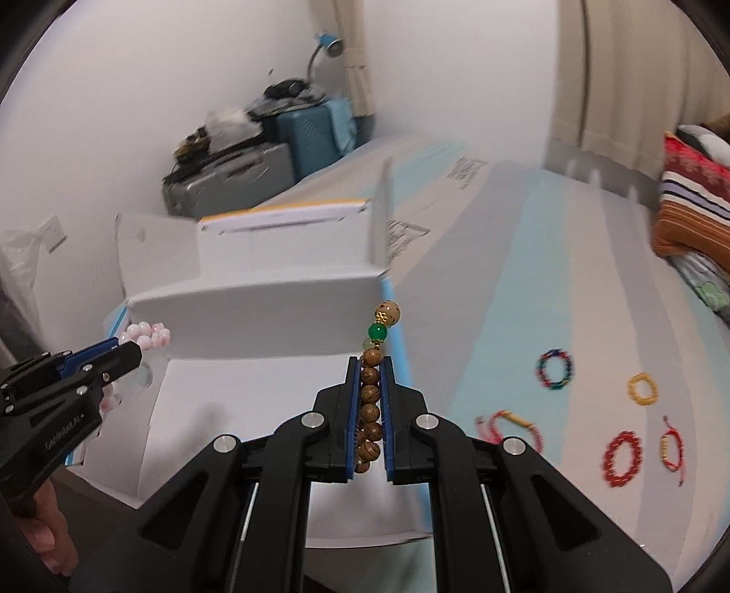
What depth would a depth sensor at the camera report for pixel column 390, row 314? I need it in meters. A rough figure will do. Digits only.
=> 0.14
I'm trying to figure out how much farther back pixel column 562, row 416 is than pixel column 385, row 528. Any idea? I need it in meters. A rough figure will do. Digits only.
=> 0.06
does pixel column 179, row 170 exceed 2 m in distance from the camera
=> No
